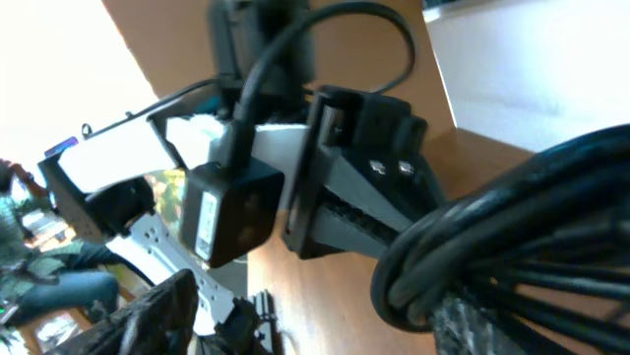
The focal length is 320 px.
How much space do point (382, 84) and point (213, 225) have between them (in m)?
0.96

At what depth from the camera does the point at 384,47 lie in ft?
3.19

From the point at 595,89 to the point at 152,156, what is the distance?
0.74 metres

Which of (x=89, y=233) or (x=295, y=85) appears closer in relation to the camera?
(x=295, y=85)

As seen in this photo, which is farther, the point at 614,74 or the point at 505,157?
the point at 505,157

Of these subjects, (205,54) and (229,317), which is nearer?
(229,317)

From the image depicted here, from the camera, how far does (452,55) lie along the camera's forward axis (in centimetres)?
94.5

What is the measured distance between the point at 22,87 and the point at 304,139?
9.985 ft

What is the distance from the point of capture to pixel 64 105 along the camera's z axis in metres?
2.39

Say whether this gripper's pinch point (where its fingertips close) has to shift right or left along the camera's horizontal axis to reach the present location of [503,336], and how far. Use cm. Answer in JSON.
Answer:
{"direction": "right", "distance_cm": 3.5}

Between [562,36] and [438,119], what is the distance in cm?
48.9

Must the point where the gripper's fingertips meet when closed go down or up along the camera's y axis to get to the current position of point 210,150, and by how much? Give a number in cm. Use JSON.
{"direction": "up", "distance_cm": 4.6}

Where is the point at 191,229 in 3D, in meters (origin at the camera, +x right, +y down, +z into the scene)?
(-0.054, 0.024, 0.142)

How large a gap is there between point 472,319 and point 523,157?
2.936ft

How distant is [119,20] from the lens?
0.82 m

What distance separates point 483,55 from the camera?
0.82 m

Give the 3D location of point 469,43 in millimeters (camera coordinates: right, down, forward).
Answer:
(419, -354, 850)

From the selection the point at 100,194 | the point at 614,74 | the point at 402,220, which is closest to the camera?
the point at 402,220

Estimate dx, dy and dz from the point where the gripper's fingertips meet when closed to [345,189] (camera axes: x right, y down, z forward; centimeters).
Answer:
(1.6, -2.8, 6.5)

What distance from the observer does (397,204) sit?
147 mm

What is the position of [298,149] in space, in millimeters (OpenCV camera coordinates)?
(-8, -15, 182)

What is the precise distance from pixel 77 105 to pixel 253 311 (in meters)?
2.64

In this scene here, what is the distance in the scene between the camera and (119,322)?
0.06 m

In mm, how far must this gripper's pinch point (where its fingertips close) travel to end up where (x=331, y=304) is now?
602

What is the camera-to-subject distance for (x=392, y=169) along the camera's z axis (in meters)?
0.17

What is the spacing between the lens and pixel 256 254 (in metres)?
0.94

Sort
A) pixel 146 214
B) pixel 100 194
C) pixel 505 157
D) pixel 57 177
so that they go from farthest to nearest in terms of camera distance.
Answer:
1. pixel 505 157
2. pixel 146 214
3. pixel 100 194
4. pixel 57 177
